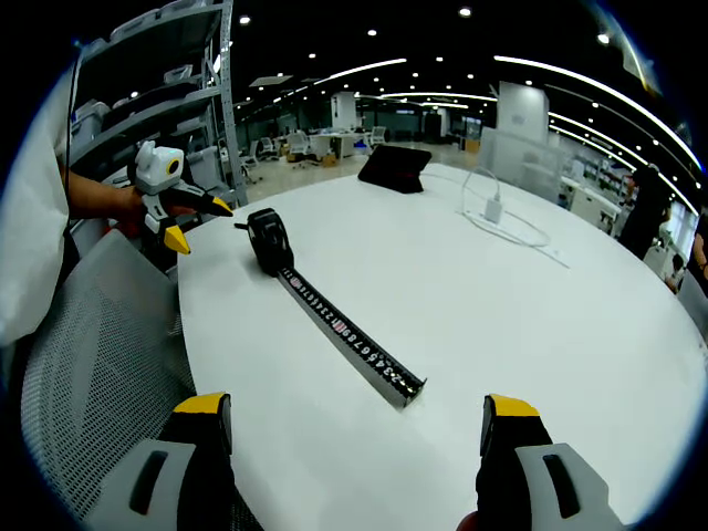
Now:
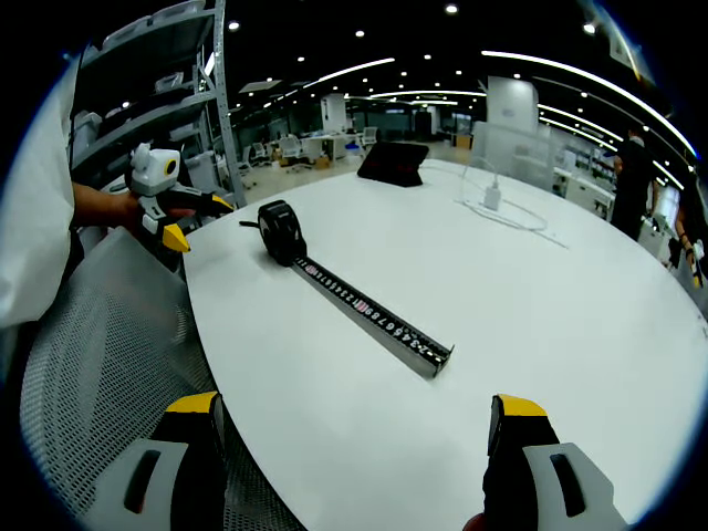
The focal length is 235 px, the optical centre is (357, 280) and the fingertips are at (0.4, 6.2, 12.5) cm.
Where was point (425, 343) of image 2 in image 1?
[398, 371]
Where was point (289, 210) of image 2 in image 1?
[276, 220]
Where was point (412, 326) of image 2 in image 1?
[387, 353]
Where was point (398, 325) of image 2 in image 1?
[374, 350]
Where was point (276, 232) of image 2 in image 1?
[262, 242]
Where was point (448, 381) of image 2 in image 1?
[419, 411]
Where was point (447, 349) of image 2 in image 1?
[420, 380]
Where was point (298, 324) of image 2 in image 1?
[278, 339]
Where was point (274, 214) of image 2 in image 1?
[262, 223]
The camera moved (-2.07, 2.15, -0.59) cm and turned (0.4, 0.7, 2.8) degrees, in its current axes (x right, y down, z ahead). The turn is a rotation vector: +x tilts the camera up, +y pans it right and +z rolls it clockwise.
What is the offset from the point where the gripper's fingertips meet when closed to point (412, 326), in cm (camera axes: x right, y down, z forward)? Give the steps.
Match in image 1: (387, 353)
Lens distortion: small
Corrected for the turn = (387, 353) rotated by (-0.4, -0.7, -2.8) degrees = (388, 353)
Disparity in y = 353 - 326 = 27 px
Pixels from centre = 353 - 280 = 73 px
Depth = (focal length * move down - pixels from centre * move ahead) / disparity = (235 * 2.15 - 73 * (-0.59)) / 27 = (505.25 - (-43.07)) / 27 = 548.32 / 27 = 20.3 cm
Right of the camera ≈ 4.9 cm
Down from the camera ≈ 4.1 cm
From the fingertips = (right, down, depth) - fingertips = (4.9, 4.1, 20.3) - (0.4, 6.2, 12.5) = (4.5, -2.1, 7.8) cm
Between the fingers? no
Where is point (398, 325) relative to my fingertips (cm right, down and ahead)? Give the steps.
Match in image 1: (374, 350)
Lens distortion: small
Corrected for the turn = (374, 350) rotated by (-0.4, -0.7, -2.8) degrees = (375, 351)
Disparity in y = 351 - 325 = 26 px
Pixels from centre = 351 - 280 = 71 px
Depth = (focal length * move down - pixels from centre * move ahead) / disparity = (235 * 2.15 - 71 * (-0.59)) / 26 = (505.25 - (-41.89)) / 26 = 547.14 / 26 = 21.0 cm
Right of the camera ≈ 3.8 cm
Down from the camera ≈ 4.1 cm
From the fingertips = (right, down, depth) - fingertips = (3.8, 4.1, 21.0) - (0.4, 6.2, 12.5) = (3.4, -2.1, 8.5) cm
Between the fingers? no
